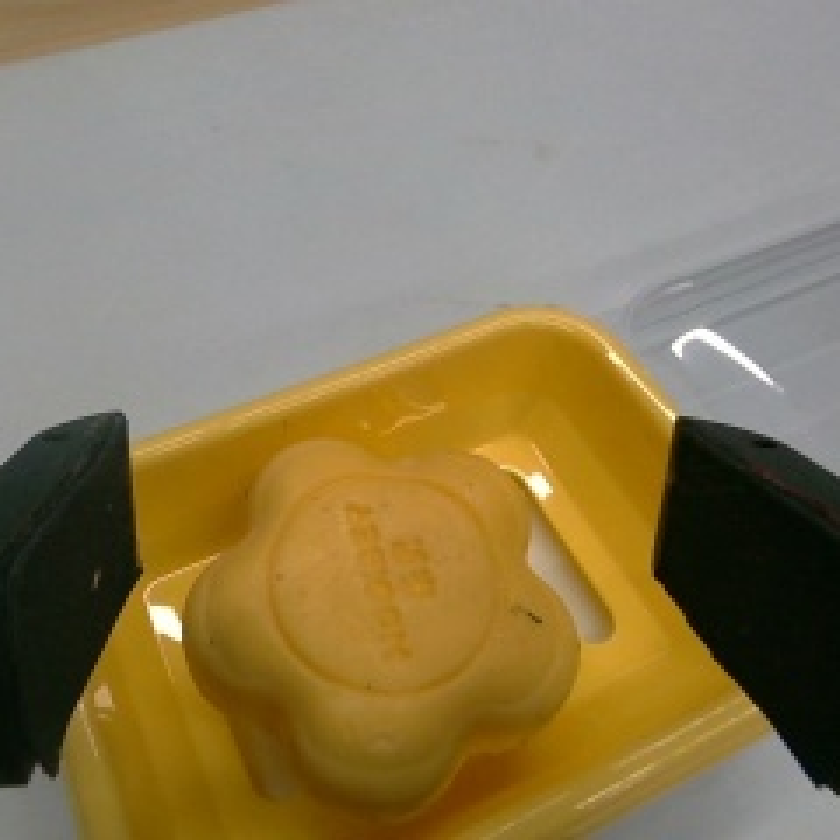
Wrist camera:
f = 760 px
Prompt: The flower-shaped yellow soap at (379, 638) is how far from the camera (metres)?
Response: Measured from the camera, the flower-shaped yellow soap at (379, 638) is 0.116 metres away.

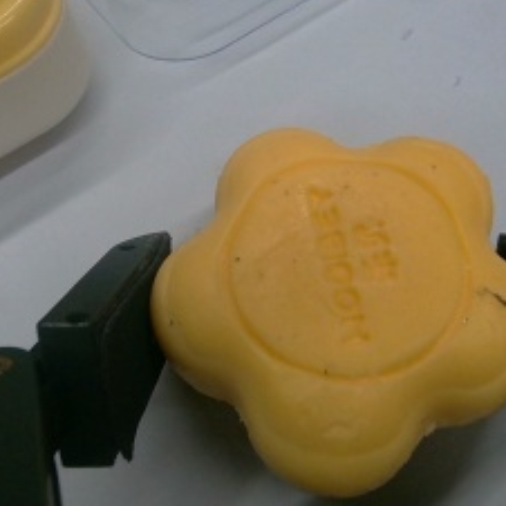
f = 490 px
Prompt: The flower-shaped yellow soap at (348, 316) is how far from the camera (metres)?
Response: Measured from the camera, the flower-shaped yellow soap at (348, 316) is 0.064 metres away.

